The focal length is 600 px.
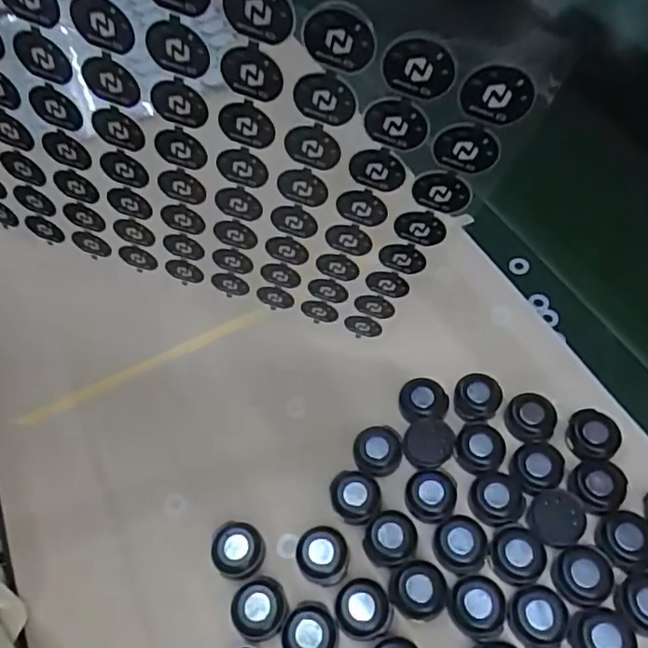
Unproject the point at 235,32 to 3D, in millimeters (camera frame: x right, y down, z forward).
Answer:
(-32, -104, 213)

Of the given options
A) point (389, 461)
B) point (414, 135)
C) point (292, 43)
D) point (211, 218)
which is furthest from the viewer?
point (389, 461)

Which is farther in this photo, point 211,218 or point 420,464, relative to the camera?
point 420,464

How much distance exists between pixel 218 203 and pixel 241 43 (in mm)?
97

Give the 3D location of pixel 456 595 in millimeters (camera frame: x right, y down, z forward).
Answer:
(70, 143, 316)

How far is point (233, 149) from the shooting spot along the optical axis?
266mm

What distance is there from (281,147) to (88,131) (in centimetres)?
9.4

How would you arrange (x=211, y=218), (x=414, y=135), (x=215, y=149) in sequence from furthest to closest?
(x=211, y=218) → (x=215, y=149) → (x=414, y=135)

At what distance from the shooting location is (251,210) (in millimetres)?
302

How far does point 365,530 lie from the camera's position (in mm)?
340

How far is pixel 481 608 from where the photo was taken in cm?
30.7

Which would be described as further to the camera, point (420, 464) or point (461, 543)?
point (420, 464)

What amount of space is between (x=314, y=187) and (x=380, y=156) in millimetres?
40

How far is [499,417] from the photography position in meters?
0.368

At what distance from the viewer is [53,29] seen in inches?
9.14

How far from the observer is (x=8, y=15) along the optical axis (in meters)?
0.233

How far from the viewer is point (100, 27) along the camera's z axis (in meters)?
0.226

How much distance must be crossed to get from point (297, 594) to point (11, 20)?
0.301 metres

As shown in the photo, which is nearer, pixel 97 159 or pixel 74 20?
pixel 74 20

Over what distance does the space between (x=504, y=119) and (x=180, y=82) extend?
127mm

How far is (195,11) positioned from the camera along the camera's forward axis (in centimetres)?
20.9

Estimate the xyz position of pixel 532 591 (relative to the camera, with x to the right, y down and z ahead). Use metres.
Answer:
(0.109, 0.139, 0.311)

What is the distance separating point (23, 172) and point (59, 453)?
7.04 inches
